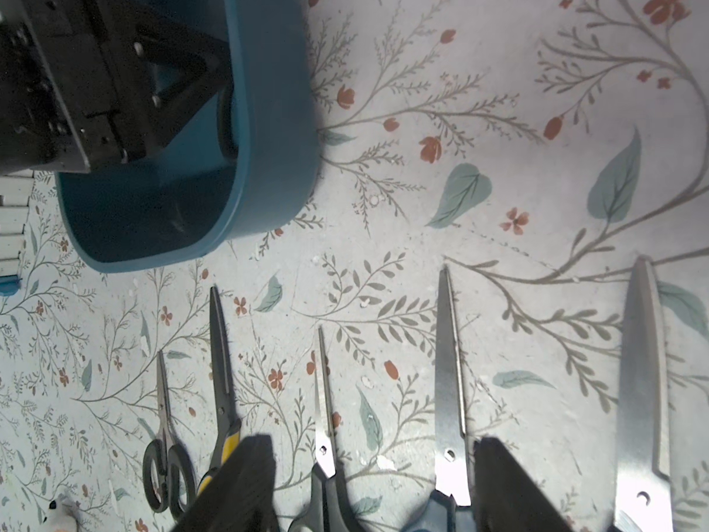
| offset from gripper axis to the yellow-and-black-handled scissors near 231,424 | left by 9.3cm; down by 13.3cm |
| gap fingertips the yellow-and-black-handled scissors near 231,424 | 20.1cm |
